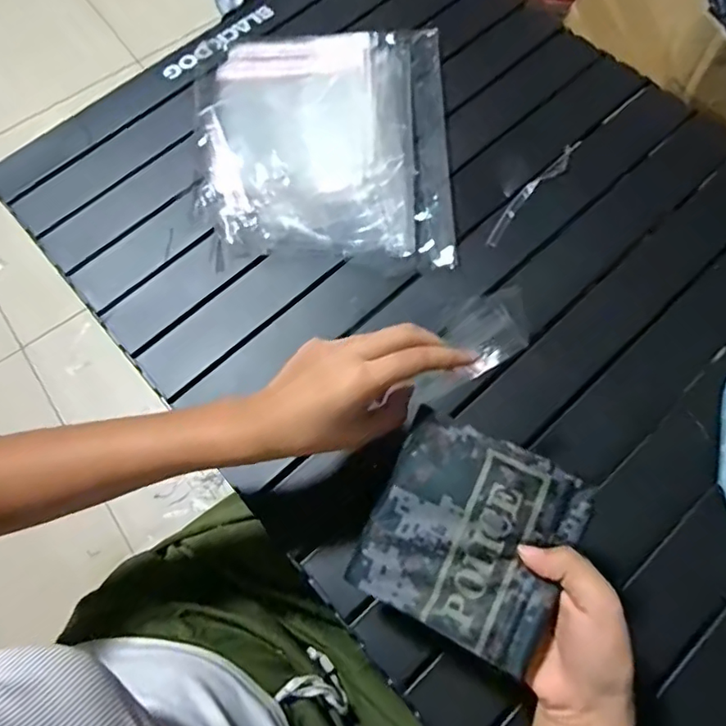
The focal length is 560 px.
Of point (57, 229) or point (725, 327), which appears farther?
point (57, 229)

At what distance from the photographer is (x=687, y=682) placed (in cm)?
38.9

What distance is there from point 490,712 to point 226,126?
0.570 m

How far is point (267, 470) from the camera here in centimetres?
45.2

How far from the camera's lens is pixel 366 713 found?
465mm

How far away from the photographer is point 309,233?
0.535 metres

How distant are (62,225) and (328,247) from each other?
273mm

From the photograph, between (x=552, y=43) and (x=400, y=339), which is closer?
(x=400, y=339)

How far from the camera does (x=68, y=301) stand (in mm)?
1033

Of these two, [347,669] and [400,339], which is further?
[347,669]

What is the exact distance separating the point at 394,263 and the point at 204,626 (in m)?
0.351

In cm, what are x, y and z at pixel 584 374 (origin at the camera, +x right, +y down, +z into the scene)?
(18.9, 0.9, 47.7)

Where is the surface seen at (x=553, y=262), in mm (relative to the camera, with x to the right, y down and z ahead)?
(177, -93, 518)

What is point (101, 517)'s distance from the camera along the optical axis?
90.3 centimetres

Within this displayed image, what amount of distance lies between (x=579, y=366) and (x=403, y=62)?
38.1cm

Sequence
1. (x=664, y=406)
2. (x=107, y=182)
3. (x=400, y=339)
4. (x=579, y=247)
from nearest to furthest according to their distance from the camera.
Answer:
(x=400, y=339)
(x=664, y=406)
(x=579, y=247)
(x=107, y=182)

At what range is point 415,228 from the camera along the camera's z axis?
1.743 ft

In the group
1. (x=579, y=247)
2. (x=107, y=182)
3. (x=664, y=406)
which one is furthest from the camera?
(x=107, y=182)

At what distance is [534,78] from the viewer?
0.606 meters

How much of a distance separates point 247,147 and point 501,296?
0.286m

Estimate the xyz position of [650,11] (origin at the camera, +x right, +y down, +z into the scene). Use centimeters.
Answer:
(34.2, -41.9, 66.4)

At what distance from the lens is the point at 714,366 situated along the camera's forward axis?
47.5 centimetres

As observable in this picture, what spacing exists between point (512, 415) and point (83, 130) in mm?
536
